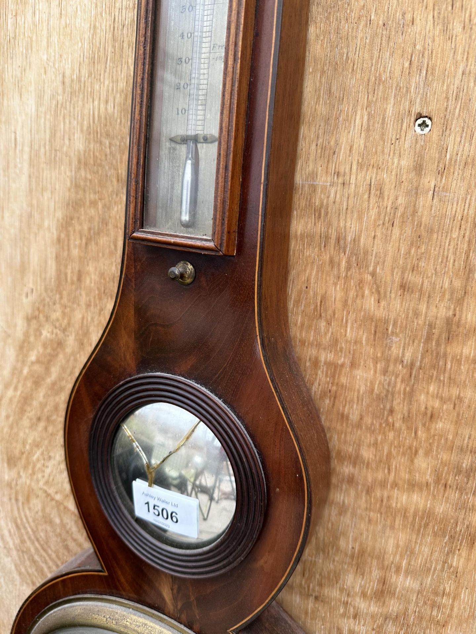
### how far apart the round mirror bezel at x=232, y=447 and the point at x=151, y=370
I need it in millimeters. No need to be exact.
Close to 51 mm.

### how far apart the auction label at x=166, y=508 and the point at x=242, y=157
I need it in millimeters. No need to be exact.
Close to 157 mm.

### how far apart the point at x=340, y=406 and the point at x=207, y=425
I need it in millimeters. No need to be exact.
Close to 60 mm.

